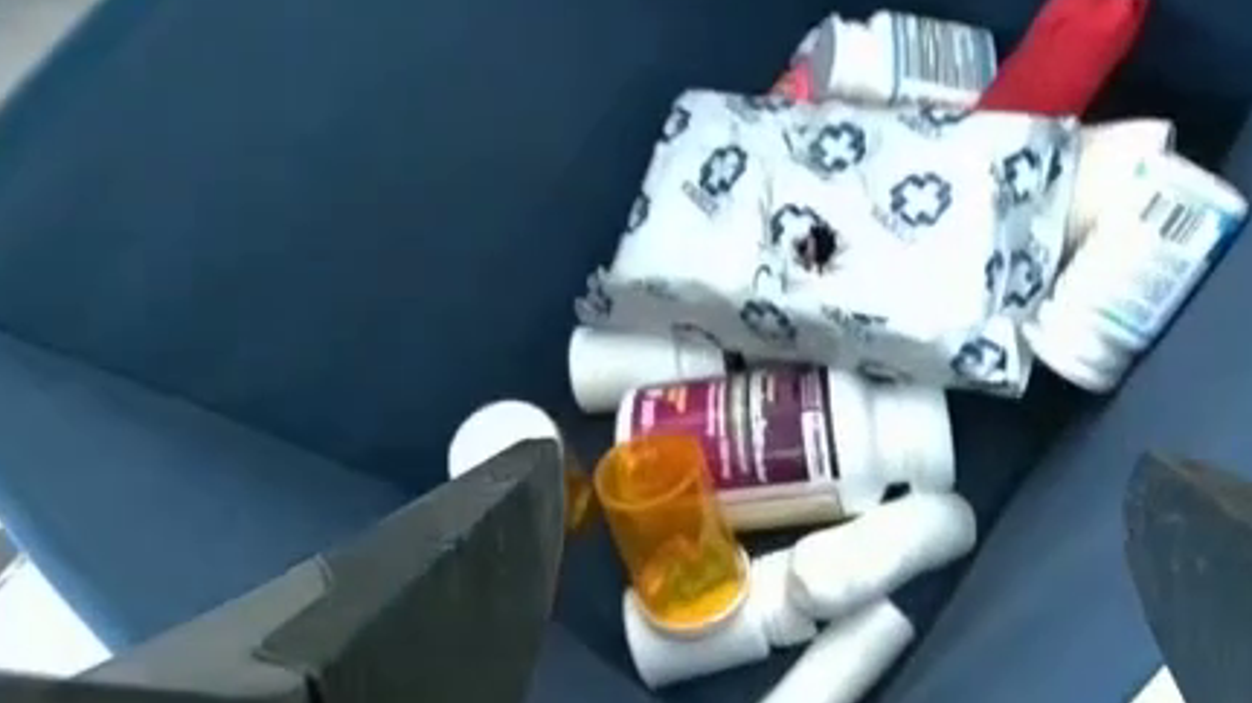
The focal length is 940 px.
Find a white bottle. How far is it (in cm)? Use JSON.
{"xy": [817, 434], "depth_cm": 37.5}
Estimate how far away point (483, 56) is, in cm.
33.6
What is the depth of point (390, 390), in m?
0.347
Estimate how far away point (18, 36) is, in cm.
219.7
